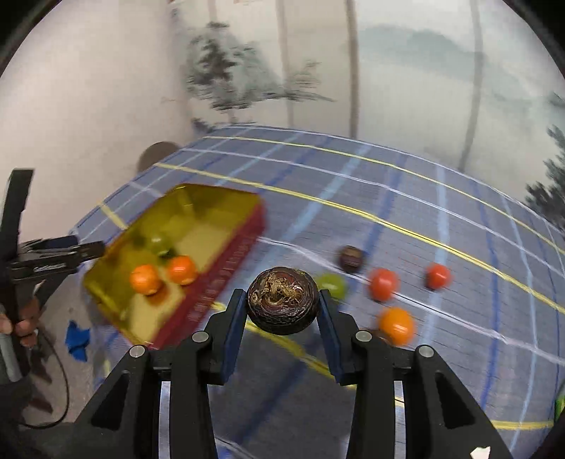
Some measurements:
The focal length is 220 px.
Determine whether the dark brown wrinkled round fruit is narrower than 1.7 cm. Yes or no?
No.
Determine the distance from the plaid-clothed bench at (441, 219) to the dark brown wrinkled round fruit at (283, 300). [centimetres]
About 33.3 cm, straight-line.
Hey, which is nearer the camera, the gold rectangular tin or the dark brown wrinkled round fruit?
The dark brown wrinkled round fruit.
Work out how far the plaid-clothed bench is from the camera's viewpoint. [centimetres]
It's about 28.7 cm away.
